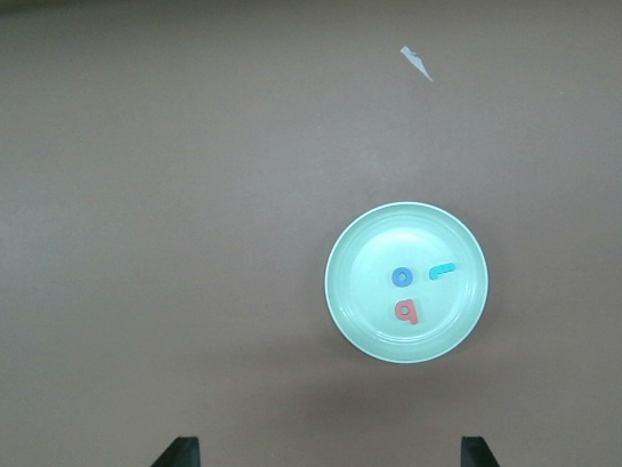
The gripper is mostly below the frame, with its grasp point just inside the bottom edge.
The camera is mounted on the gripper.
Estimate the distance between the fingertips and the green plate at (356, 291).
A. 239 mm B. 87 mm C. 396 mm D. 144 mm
C.
